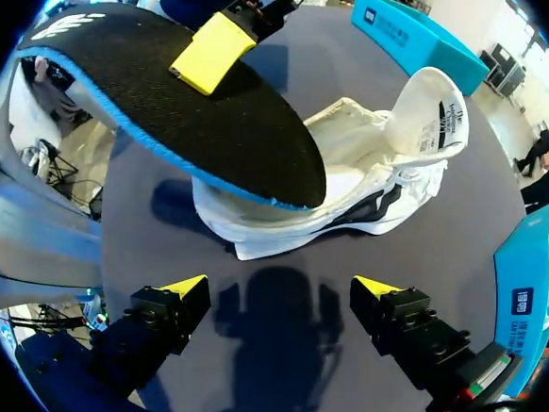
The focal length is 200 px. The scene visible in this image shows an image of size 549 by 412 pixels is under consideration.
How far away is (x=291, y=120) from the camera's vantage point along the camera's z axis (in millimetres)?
118

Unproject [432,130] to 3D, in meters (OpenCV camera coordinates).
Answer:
(0.112, -0.054, 0.100)

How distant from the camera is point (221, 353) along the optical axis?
0.560 ft

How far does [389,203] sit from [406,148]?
55 millimetres

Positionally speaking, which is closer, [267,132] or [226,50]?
[226,50]

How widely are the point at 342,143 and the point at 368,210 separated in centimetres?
6.2

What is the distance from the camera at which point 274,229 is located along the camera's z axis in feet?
0.426

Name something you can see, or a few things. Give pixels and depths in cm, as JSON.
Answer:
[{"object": "shoe", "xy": [372, 177], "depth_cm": 10.9}, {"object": "insole", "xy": [183, 107], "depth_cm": 5.7}]

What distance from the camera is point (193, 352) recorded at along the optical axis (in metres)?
0.170

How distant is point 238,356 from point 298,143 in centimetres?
21.7

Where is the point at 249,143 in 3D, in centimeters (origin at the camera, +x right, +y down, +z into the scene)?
(-1.0, -2.6, 7.8)

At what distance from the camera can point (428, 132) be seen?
0.344ft

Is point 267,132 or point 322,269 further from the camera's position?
point 322,269

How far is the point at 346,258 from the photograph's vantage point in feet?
0.661

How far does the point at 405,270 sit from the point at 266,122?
0.735 feet

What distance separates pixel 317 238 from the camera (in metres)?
0.209

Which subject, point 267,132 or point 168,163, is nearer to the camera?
point 267,132

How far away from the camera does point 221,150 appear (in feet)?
0.214
